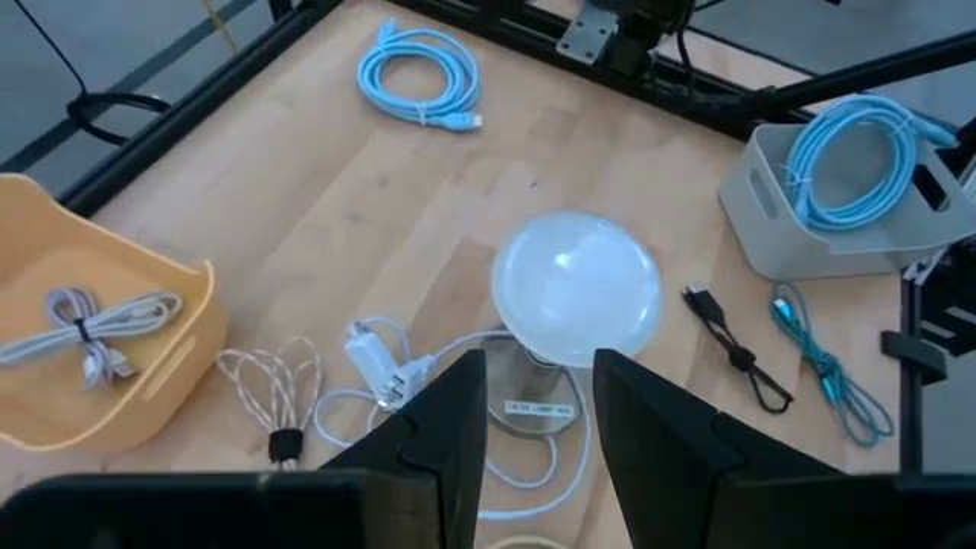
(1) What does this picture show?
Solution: A wooden work surface seen past black gripper fingers, with several bundled cables, a white-topped lamp with a white cord, and a yellow-orange bin and a grey bin that each hold a cable.
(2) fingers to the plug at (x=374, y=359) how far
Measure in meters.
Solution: roughly 0.263 m
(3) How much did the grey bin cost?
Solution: The photo can't tell me that.
